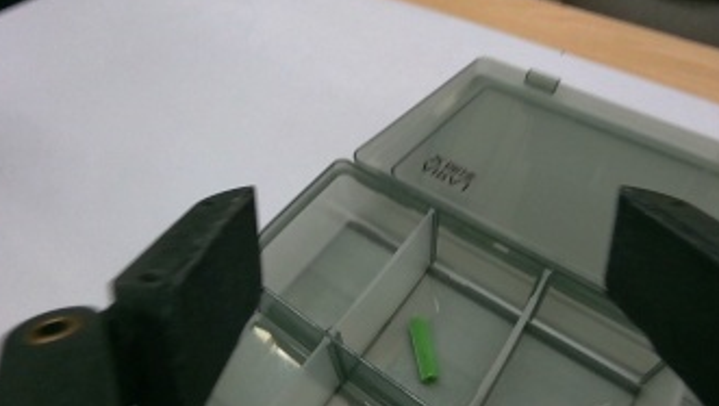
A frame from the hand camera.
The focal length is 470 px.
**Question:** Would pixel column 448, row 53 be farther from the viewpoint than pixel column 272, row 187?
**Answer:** yes

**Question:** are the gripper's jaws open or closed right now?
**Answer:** they're open

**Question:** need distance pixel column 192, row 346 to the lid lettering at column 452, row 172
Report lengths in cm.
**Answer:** About 18.6 cm.

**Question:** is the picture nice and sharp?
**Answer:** not really, it looks a bit soft and grainy.

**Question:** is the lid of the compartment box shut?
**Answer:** no, the lid is flipped open.

